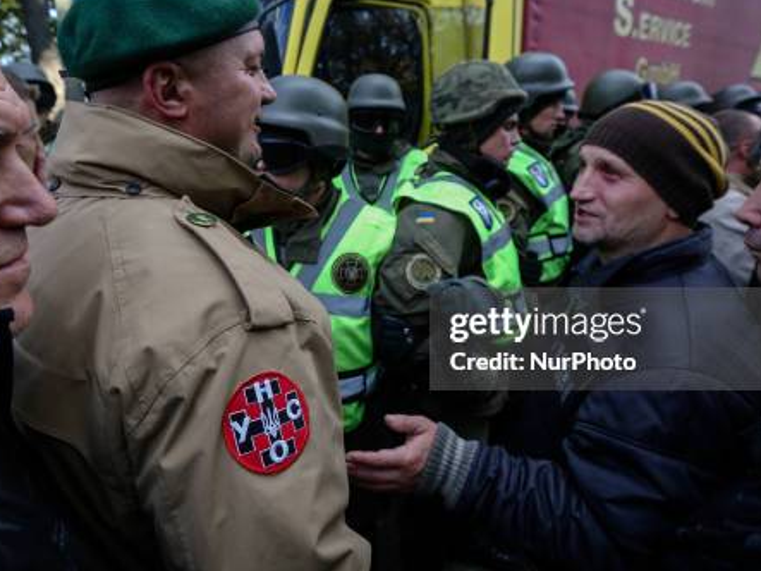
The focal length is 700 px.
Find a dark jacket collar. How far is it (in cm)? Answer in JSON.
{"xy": [646, 264], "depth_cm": 127.0}
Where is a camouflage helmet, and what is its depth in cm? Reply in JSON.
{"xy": [474, 93], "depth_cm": 213.6}
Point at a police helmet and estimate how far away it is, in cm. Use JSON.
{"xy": [304, 126], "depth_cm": 167.2}
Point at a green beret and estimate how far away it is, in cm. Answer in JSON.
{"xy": [152, 14], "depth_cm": 98.2}
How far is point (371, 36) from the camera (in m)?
3.165
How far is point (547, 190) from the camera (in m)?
2.458
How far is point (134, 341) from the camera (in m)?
0.820
